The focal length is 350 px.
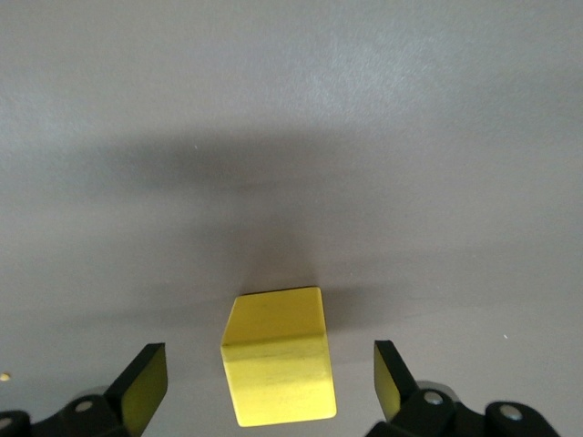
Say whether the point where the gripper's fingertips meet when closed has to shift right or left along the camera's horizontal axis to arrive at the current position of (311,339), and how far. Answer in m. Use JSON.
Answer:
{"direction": "right", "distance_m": 0.019}

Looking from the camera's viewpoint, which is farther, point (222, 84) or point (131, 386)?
point (222, 84)

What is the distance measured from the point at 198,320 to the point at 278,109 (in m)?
0.131

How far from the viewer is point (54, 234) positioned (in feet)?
0.647

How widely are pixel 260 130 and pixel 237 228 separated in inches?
2.16

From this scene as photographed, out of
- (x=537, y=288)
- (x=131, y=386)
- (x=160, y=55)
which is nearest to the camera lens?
(x=131, y=386)

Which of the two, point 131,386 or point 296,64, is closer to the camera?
point 131,386

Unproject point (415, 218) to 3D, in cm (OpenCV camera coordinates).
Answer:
(6.7, -0.1, 19.3)

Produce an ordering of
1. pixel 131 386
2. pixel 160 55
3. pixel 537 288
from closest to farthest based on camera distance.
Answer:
pixel 131 386 < pixel 160 55 < pixel 537 288

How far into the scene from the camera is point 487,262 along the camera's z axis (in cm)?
19.9

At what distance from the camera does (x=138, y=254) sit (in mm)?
200

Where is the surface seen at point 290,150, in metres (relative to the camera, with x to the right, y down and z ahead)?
(-0.002, -0.036, 0.183)

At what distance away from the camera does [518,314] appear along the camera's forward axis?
208mm

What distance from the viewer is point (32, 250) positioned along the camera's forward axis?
7.87 inches

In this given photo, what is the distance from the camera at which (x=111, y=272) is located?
20.3 centimetres

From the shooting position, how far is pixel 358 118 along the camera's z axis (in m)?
0.179

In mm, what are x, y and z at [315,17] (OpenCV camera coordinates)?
(10, -96, 166)

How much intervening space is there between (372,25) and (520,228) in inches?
5.27

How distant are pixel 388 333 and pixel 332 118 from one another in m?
0.130

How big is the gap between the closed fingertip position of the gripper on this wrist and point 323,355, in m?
0.025

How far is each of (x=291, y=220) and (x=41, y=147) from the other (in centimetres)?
13.8

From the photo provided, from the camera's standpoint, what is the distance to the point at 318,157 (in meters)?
0.184

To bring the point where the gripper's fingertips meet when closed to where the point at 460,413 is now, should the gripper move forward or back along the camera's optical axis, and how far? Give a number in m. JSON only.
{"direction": "back", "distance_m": 0.062}

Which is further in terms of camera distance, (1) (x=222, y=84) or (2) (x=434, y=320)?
(2) (x=434, y=320)

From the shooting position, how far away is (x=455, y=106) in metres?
0.176

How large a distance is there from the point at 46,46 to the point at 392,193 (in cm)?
18.8

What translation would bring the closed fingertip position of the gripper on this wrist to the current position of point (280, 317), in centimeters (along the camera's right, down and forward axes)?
(0.4, -1.0, 1.4)
